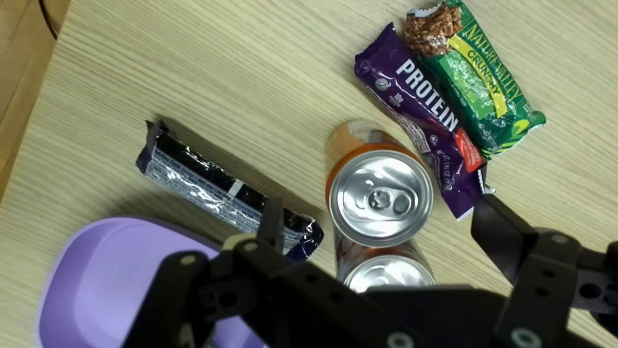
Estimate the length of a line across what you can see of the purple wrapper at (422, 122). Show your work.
True span ~ 3.7 cm
Edge pixels: (407, 133), (448, 105)
Apparent span = sqrt((448 - 407)**2 + (133 - 105)**2) = 50 px
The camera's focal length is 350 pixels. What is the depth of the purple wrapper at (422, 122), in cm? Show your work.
Depth = focal length * true span / apparent span = 350 * 3.7 / 50 = 25.9 cm
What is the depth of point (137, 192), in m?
0.294
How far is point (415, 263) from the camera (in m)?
0.190
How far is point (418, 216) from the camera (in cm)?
18.1
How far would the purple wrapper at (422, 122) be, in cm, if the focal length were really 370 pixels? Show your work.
Depth = focal length * true span / apparent span = 370 * 3.7 / 50 = 27.4 cm
